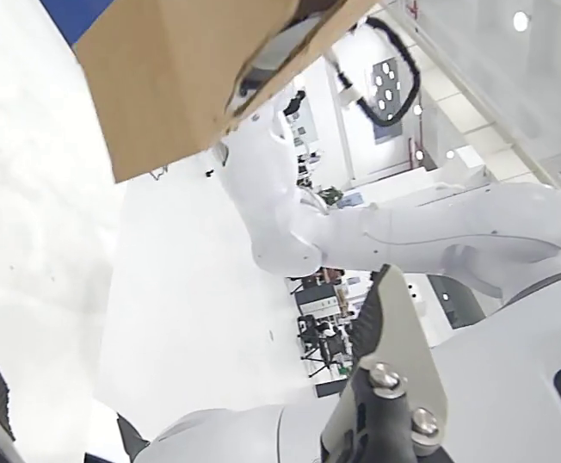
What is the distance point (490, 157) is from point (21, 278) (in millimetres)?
7619

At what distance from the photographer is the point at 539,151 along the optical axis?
6.87 metres

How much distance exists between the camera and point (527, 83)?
660.7 centimetres

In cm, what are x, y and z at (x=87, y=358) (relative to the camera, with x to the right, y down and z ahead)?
(-19.7, 13.2, 39.0)

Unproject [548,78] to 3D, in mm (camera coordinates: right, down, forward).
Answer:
(3518, -2020, 6261)

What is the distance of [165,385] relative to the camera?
84.60 inches

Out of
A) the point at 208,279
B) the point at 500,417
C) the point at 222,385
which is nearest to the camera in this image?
the point at 500,417

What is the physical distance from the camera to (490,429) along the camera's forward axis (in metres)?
0.38

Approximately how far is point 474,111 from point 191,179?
527.4 centimetres

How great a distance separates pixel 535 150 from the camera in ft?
22.71

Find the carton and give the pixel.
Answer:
[201,11]

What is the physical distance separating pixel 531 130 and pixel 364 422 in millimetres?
7812

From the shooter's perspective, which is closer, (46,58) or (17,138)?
(17,138)

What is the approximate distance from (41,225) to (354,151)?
23.621ft

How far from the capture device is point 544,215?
52.0 cm

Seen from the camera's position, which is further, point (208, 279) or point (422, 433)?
point (208, 279)

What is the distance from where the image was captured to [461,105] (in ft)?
23.77

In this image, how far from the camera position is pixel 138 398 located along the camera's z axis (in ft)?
6.07
